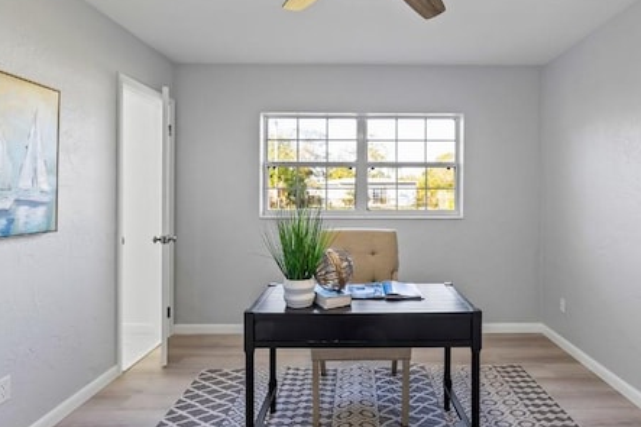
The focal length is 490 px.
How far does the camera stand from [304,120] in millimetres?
4558

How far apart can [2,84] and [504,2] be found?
2.74m

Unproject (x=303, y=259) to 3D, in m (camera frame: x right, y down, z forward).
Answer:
(-0.08, 0.21, 2.30)

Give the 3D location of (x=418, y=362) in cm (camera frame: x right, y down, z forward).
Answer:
(75, 112, 368)

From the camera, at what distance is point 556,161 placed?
401cm

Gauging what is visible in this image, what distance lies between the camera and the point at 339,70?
4409 mm

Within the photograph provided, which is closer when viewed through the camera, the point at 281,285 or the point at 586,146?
the point at 281,285

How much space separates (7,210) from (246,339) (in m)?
1.34

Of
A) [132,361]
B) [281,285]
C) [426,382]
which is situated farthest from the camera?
[132,361]

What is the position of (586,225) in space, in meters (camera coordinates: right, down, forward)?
(1.99, 0.09, 3.50)

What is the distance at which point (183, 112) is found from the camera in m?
4.53

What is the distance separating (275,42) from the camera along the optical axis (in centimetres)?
379

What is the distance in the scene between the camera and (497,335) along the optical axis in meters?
4.35

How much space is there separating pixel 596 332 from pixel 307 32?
3000 mm

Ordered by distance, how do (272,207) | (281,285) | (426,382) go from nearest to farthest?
(281,285) < (426,382) < (272,207)

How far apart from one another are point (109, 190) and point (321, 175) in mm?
1821

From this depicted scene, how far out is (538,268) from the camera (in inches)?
172

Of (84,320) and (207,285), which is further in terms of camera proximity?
(207,285)

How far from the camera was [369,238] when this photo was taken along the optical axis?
329 cm

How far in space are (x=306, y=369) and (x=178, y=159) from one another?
2202 mm

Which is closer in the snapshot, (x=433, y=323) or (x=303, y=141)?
(x=433, y=323)

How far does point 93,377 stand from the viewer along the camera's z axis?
10.9ft

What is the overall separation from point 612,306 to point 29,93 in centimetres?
370
